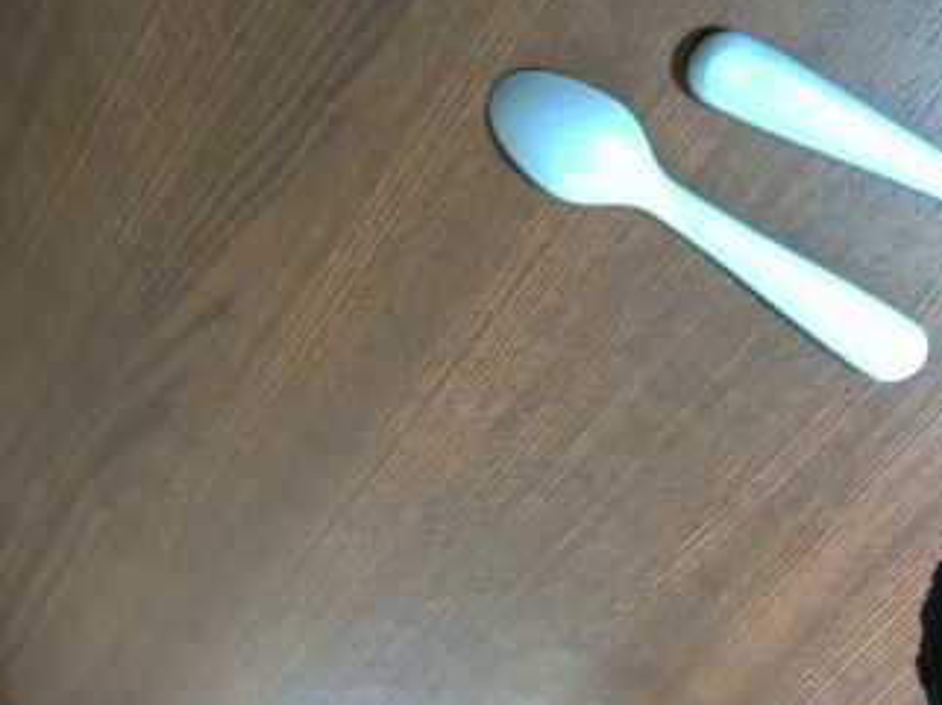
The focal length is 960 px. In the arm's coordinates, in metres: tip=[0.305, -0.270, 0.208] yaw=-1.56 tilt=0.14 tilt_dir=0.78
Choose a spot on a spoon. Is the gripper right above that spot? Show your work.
Spoon: pixel (570, 133)
Where the gripper would land: (485, 165)
Error right in the picture: about 0.024 m
Error up in the picture: about 0.013 m
Picture right, in the arm's axes = (cos(yaw), sin(yaw)) = (cos(-1.56), sin(-1.56)) = (0.011, -1.000)
Picture up, in the arm's axes = (-sin(yaw), cos(yaw)) = (1.000, 0.011)
Move = error right * picture right + error up * picture up = 0.024 * (0.011, -1.000) + 0.013 * (1.000, 0.011) = (0.013, -0.024) m
Target = tip + move = (0.305, -0.270) + (0.013, -0.024) = (0.318, -0.294) m
Distance to move = sqrt(0.013^2 + (-0.024)^2) = 0.027 m
Lined up (within 0.02 m)? 0.027 >= 0.02, so no
